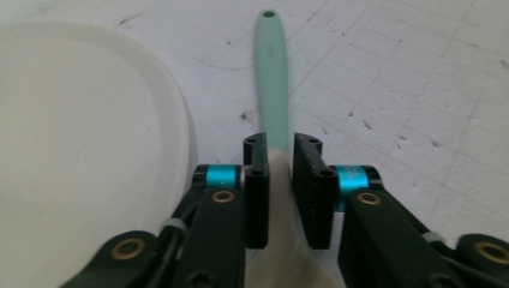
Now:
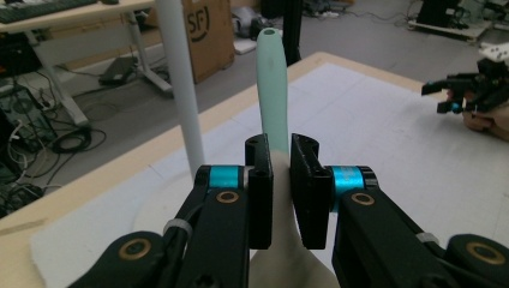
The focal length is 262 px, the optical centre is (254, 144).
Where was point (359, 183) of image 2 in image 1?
on the gripper
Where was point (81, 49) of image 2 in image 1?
out of view
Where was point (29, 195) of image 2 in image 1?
out of view
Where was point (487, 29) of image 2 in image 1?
out of view
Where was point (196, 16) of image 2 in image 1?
out of view
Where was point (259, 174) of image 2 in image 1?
on the gripper
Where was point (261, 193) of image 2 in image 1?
on the gripper
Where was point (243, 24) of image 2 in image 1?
out of view
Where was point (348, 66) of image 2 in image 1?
out of view
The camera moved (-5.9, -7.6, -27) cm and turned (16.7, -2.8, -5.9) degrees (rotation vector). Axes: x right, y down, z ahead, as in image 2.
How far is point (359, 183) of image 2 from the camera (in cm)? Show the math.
Match in image 1: it moves with the camera, so can't triangulate
Depth by eye ≈ 7.8 cm
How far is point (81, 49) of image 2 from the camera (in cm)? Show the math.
Match in image 1: out of view, so can't triangulate
Depth by eye ≈ 166.5 cm
